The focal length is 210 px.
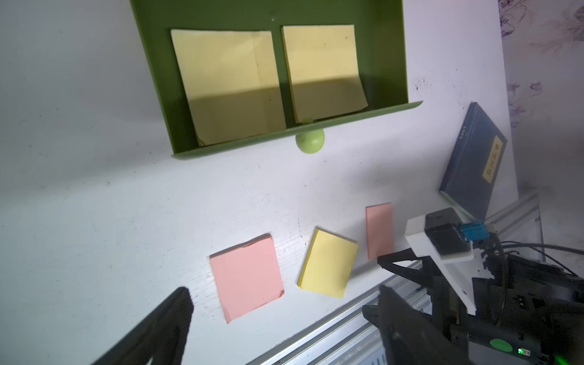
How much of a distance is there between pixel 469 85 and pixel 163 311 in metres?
0.57

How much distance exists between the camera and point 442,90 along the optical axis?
1.252ft

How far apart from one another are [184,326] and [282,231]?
0.19m

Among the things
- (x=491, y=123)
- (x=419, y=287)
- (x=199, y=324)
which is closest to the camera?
(x=199, y=324)

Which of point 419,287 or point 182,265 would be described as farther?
point 419,287

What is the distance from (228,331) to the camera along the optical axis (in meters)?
0.25

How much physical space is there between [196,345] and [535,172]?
804 mm

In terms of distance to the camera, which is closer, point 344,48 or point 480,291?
point 344,48

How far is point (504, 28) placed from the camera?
1.636 feet

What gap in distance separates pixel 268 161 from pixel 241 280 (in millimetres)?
142

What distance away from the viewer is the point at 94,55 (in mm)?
194

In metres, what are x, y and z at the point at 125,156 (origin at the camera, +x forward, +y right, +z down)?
(0.207, -0.168, -0.025)

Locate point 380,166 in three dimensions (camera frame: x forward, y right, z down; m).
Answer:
(0.332, 0.142, -0.024)

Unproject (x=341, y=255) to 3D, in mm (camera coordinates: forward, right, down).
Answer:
(305, 72, 100)

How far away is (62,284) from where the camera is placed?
194mm

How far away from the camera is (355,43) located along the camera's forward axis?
199 millimetres

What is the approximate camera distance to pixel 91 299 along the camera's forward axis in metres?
0.20

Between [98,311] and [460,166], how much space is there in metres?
0.56

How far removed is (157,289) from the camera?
0.22m

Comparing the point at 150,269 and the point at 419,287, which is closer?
the point at 150,269

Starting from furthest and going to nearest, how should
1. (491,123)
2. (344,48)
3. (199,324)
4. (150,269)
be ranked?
(491,123) → (199,324) → (150,269) → (344,48)

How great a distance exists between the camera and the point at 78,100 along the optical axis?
191mm

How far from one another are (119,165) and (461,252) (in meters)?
0.35
